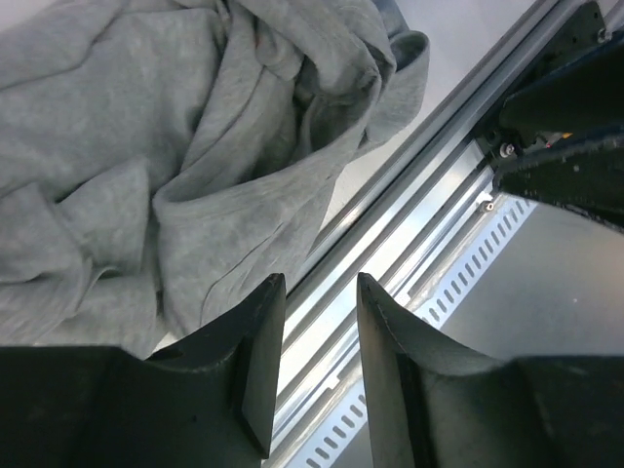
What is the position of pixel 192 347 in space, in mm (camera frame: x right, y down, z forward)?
(-25, 23, 77)

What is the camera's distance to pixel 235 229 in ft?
0.685

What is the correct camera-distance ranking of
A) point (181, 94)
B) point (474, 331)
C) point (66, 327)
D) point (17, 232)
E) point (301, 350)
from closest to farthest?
point (17, 232) → point (66, 327) → point (181, 94) → point (301, 350) → point (474, 331)

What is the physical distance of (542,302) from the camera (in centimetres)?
42.2

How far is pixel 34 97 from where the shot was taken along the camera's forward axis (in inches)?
6.31

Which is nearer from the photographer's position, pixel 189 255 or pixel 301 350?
pixel 189 255

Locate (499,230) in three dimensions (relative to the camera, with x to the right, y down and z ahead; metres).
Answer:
(0.180, -0.004, 0.373)

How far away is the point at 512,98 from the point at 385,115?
11.6 centimetres

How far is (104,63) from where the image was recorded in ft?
0.582

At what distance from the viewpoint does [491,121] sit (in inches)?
13.42

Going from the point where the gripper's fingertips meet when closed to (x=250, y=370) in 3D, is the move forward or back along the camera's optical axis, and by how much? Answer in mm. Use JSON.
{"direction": "back", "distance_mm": 69}

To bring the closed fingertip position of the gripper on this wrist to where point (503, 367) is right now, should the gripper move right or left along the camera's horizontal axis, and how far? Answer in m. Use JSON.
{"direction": "right", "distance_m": 0.017}

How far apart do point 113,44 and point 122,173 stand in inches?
2.39

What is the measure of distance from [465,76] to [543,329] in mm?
295

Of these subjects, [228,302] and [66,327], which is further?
[228,302]

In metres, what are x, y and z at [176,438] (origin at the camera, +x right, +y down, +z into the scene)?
(-0.019, 0.027, 0.051)

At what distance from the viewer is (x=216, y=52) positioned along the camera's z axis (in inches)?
7.87

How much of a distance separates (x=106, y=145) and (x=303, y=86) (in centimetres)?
11.7

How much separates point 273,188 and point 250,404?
0.449 feet

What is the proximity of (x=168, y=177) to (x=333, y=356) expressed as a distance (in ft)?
0.630

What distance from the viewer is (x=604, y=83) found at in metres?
0.152

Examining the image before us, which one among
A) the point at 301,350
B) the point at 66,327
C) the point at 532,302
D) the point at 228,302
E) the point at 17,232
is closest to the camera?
the point at 17,232

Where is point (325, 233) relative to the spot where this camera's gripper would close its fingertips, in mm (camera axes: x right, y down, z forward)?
(5, -20, 143)

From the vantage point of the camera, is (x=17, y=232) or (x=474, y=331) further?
(x=474, y=331)

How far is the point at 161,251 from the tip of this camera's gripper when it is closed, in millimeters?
101

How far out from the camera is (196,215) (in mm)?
192

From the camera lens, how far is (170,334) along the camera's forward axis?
228 mm
